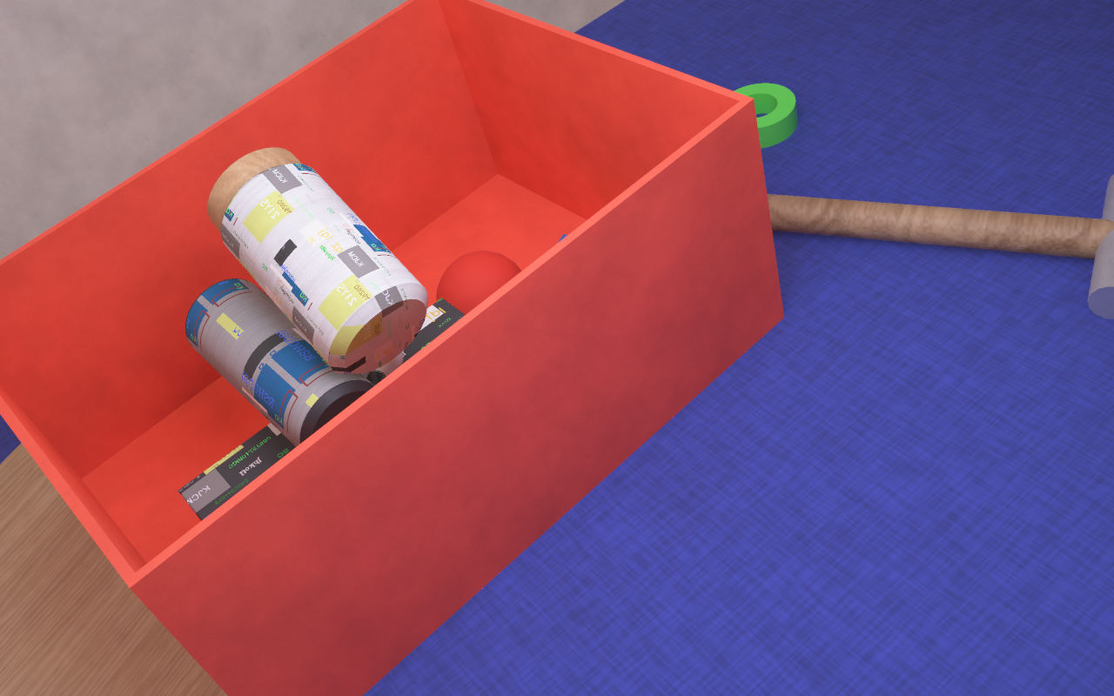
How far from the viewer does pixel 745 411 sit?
693 mm

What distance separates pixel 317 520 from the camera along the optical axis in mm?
540

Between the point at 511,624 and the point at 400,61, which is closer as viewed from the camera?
the point at 511,624

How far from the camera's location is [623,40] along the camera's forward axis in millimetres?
1027

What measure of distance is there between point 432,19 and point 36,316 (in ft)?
1.110

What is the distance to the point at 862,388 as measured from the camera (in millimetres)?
684

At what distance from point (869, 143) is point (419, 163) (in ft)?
1.108

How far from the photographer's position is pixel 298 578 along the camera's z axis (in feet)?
1.797

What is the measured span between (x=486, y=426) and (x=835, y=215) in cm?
31.0

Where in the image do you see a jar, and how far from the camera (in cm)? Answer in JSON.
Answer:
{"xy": [317, 261], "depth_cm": 58.8}

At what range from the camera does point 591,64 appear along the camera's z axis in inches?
28.16

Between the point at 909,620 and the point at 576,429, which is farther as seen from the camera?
the point at 576,429

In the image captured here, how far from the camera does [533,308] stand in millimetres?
577

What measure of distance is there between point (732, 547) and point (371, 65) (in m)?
0.421

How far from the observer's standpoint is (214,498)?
25.33 inches

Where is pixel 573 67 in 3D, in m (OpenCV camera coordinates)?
(0.010, -0.181, 0.734)

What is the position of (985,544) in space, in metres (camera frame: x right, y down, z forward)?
(0.223, 0.102, 0.593)

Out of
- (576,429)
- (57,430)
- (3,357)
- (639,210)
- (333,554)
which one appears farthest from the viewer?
(57,430)
